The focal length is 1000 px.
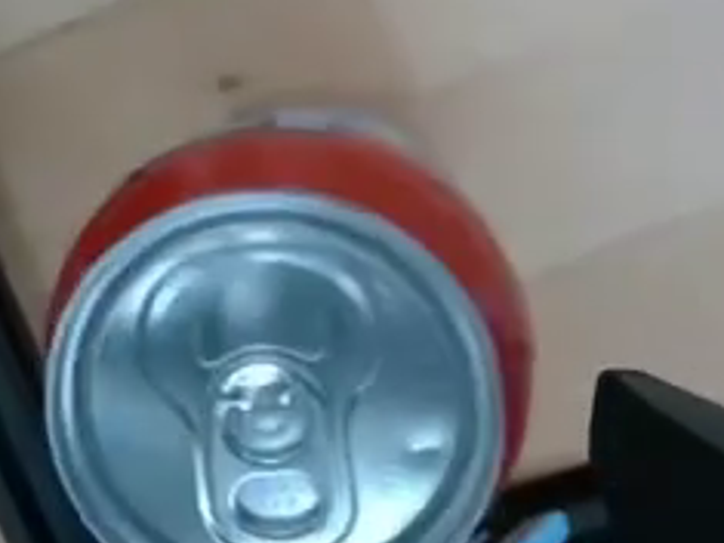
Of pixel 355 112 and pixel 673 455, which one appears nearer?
pixel 673 455

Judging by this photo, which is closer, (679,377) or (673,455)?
(673,455)

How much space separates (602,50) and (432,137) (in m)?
0.042

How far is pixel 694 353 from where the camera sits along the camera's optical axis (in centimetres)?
25.4

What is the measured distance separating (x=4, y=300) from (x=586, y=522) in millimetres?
156

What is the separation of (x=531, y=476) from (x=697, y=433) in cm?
17.3

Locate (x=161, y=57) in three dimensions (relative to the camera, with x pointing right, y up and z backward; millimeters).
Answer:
(-49, 52, -237)

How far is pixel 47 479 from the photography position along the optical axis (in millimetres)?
246

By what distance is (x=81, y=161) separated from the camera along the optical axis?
0.798 ft

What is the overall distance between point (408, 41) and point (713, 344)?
0.101m

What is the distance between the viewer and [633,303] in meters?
0.251

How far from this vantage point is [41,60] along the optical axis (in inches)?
9.33

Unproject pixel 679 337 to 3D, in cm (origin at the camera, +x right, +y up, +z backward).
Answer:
(7.3, -1.5, -25.3)

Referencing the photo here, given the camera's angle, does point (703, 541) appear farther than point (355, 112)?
No

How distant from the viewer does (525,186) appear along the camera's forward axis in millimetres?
244

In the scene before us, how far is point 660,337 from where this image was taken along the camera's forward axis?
0.253m

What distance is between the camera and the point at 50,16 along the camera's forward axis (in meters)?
0.234

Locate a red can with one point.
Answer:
(278, 411)
